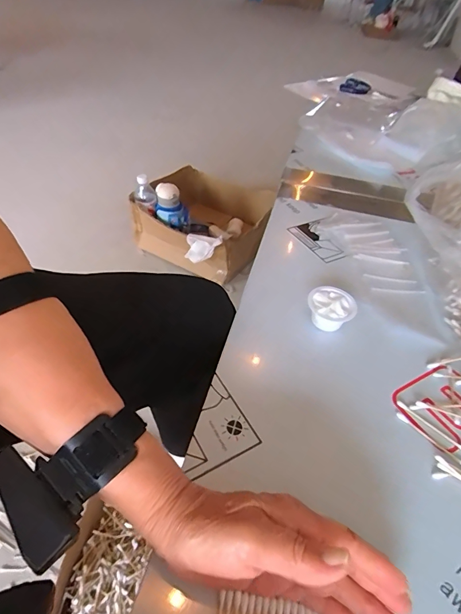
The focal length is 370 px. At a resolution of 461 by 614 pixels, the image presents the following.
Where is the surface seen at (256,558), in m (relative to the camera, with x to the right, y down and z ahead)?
(0.014, 0.136, 0.202)

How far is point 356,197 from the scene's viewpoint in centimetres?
66.5

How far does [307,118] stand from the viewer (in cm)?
84.8

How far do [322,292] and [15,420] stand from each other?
0.320 meters

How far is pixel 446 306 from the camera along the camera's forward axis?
459 mm

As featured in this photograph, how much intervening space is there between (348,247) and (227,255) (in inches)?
20.95

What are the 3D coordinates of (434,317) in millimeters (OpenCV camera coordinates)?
(243, 13, 445)

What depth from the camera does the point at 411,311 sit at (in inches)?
17.81

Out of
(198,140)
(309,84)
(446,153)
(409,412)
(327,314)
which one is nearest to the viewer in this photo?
(409,412)

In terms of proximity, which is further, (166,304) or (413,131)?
(413,131)

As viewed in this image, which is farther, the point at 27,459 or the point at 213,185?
the point at 213,185

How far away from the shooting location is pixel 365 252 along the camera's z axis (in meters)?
0.527

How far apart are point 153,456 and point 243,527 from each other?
0.071 meters

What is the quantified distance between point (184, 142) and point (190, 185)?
0.678 meters

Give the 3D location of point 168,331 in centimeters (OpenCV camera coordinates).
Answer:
(-6.8, 2.7, 41.2)

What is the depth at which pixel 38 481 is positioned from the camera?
226 mm

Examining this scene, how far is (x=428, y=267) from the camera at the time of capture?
502 mm

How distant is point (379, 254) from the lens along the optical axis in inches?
20.63

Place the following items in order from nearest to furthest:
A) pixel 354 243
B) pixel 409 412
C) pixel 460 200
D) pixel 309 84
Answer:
1. pixel 409 412
2. pixel 354 243
3. pixel 460 200
4. pixel 309 84

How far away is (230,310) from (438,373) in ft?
0.756

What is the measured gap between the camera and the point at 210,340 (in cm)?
41.4

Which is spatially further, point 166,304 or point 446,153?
point 446,153

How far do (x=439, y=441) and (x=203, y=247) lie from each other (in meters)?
0.820
